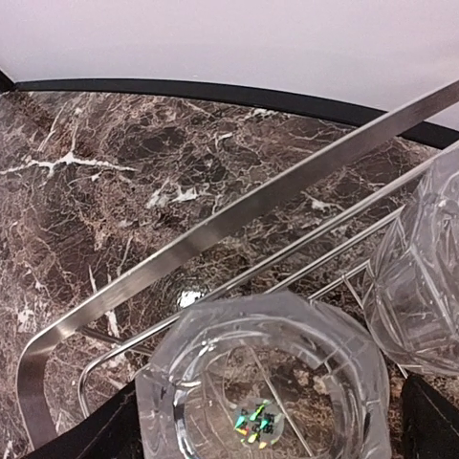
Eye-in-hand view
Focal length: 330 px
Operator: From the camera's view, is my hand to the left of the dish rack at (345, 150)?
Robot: yes
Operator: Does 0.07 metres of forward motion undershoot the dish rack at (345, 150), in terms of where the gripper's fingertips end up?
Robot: no
